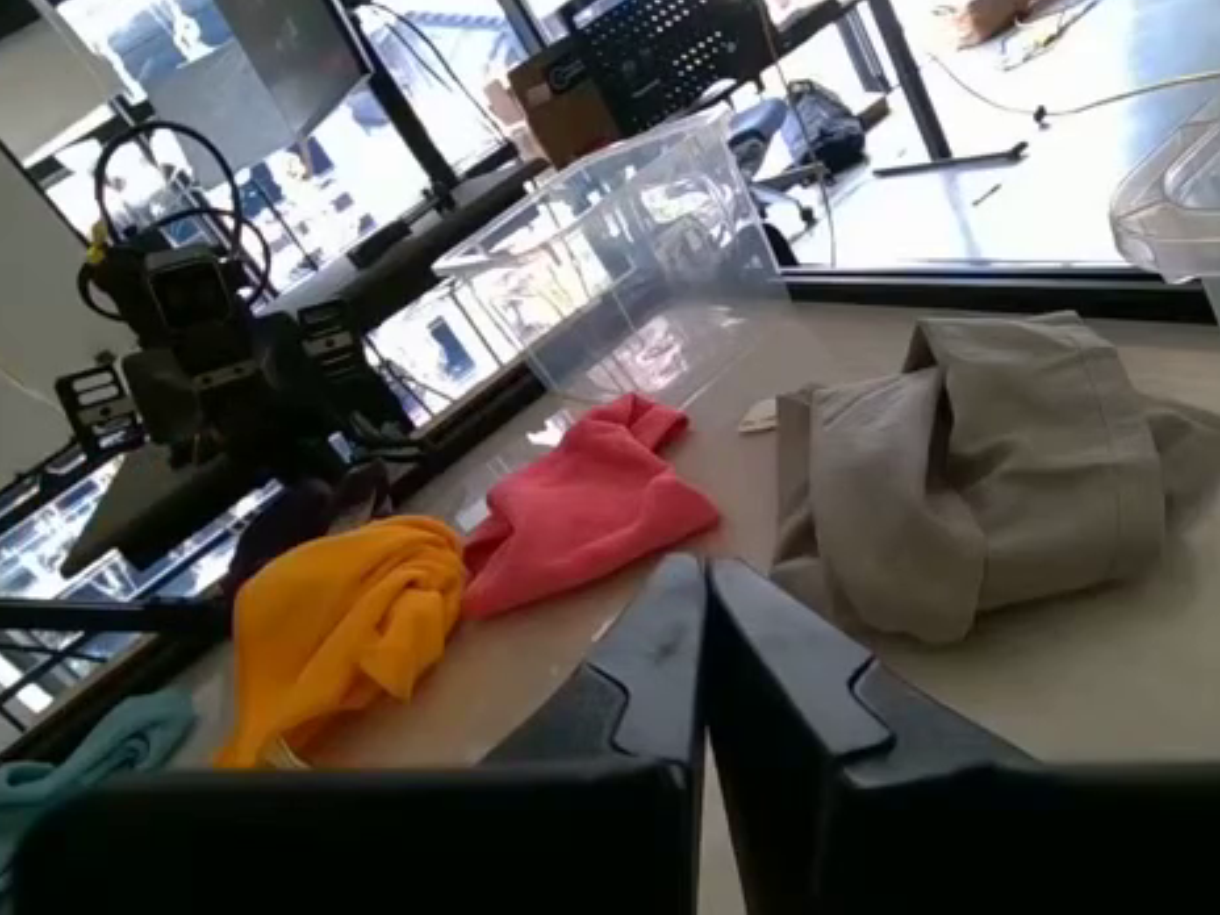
Operator: When you look at this photo, can you tell me which of the two, the yellow towel seen at (345,611) or the grey towel seen at (989,479), is positioned farther away from the camera that took it?
Robot: the yellow towel
Operator: How long do you think the yellow towel seen at (345,611) is? Roughly is fine. Spell it out.
Robot: fourteen centimetres
Operator: How broad is the yellow towel seen at (345,611)? Roughly is fine. Spell it out.
Robot: ten centimetres
